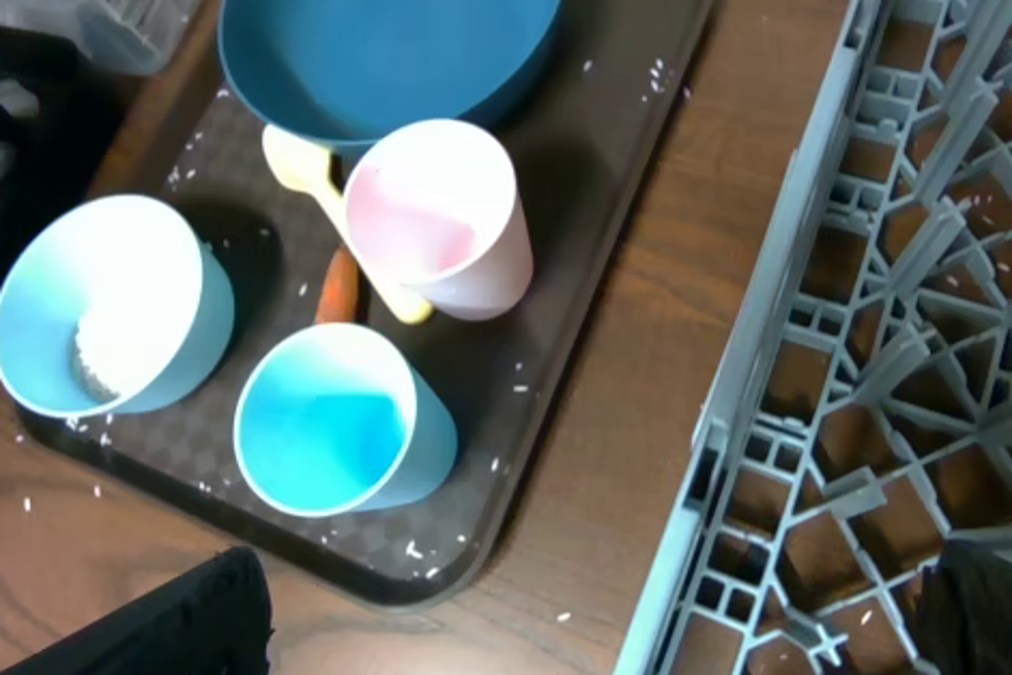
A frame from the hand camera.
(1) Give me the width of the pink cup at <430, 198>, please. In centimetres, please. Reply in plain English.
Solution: Looks like 7.6 centimeters.
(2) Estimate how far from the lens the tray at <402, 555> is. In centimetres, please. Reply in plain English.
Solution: 33.7 centimeters.
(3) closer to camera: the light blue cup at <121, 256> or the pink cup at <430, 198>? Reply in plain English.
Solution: The pink cup sits closer.
